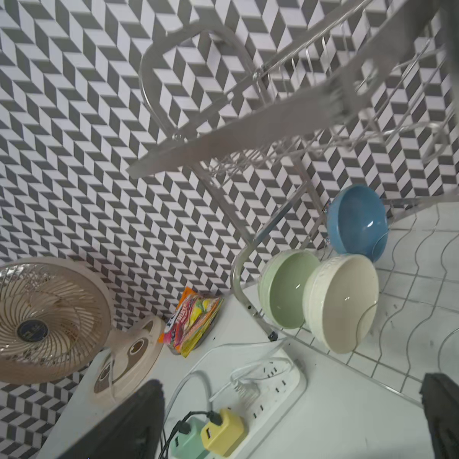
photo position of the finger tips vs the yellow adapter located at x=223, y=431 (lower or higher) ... higher
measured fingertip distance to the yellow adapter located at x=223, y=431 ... 28.9 cm
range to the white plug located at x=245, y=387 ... 39.8 cm
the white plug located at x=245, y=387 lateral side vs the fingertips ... left
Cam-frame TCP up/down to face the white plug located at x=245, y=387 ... down
